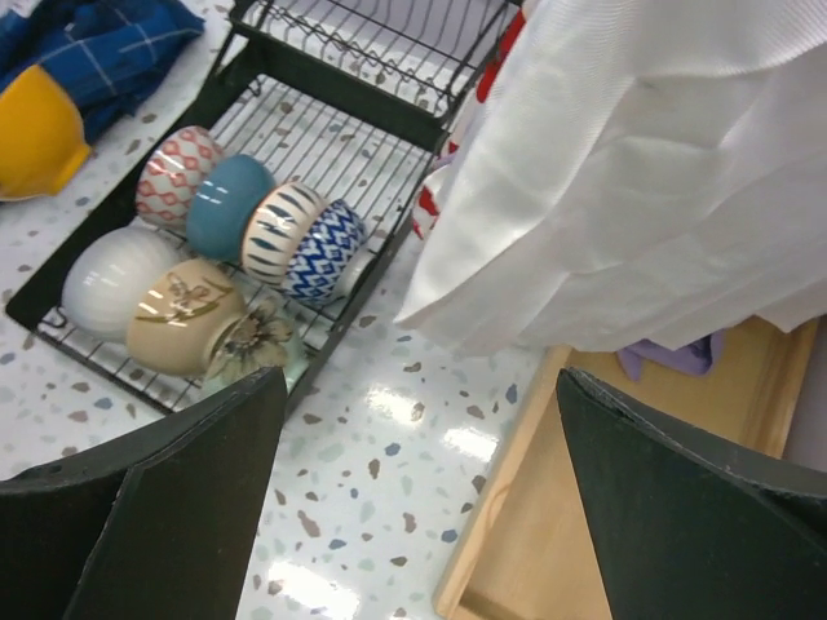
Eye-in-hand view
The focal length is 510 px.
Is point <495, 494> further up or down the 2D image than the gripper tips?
Down
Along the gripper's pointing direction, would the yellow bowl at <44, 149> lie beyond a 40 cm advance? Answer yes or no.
No
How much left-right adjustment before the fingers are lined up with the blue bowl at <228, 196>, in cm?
18.5 cm left
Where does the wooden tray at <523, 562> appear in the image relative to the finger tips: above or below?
Below
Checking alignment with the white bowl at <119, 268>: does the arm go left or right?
Left
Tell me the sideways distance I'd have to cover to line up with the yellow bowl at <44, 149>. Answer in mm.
279 mm left
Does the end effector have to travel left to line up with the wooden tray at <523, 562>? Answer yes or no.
No
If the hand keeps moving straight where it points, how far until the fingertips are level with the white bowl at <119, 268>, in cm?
About 23.7 cm
